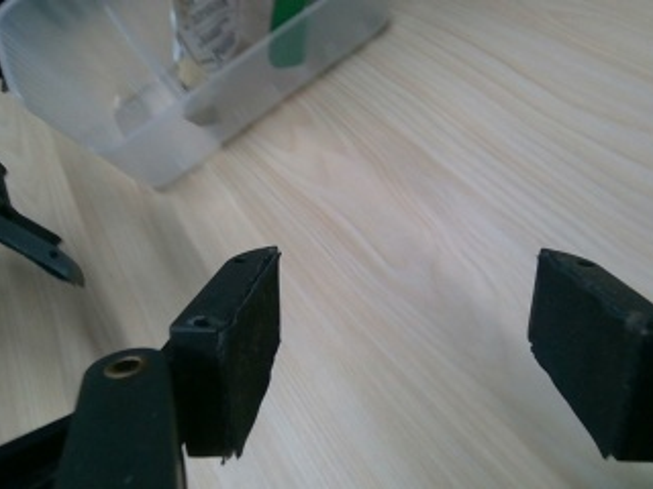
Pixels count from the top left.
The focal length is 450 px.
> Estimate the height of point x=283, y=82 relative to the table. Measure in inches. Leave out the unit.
0.6
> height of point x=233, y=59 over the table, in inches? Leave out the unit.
1.9
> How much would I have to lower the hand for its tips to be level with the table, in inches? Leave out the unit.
3.9
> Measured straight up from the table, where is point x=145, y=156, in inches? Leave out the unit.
1.3
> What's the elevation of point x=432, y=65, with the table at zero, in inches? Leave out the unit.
0.0
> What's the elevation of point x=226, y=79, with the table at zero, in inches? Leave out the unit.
1.8
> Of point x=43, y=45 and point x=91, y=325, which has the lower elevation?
point x=91, y=325
